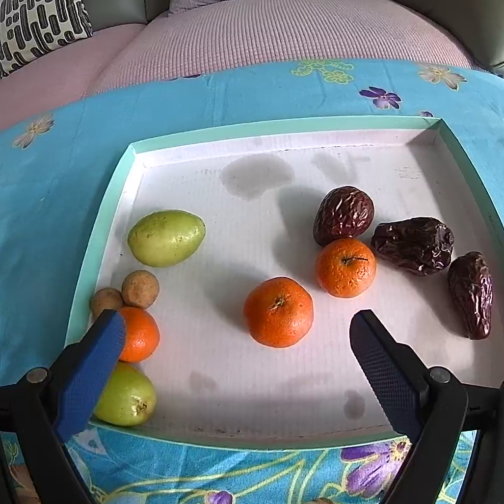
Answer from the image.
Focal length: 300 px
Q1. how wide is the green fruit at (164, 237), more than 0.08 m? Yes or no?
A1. no

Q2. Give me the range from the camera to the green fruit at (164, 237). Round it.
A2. about 19 cm

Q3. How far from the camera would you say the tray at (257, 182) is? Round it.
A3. about 24 cm

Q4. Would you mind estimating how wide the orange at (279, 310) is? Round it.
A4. about 4 cm

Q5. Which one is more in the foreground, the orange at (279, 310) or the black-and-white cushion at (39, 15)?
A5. the orange

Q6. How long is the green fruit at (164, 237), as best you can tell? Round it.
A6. about 5 cm

